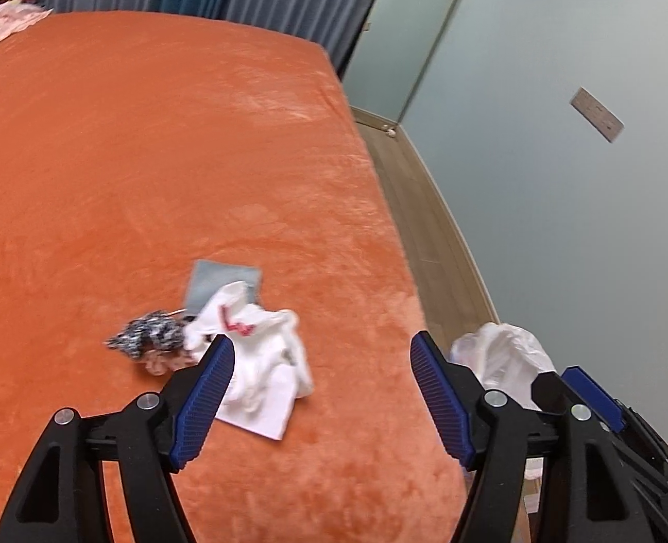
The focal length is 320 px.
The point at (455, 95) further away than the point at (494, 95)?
Yep
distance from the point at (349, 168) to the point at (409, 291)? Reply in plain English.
I'd say 26.5 cm.
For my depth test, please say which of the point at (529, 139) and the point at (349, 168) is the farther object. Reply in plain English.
The point at (529, 139) sits farther back.
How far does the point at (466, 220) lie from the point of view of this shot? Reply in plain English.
I'd say 140.4 cm.
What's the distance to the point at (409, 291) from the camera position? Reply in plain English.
The depth is 46.0 cm.
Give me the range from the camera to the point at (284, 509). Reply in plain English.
I'd estimate 22.3 cm.
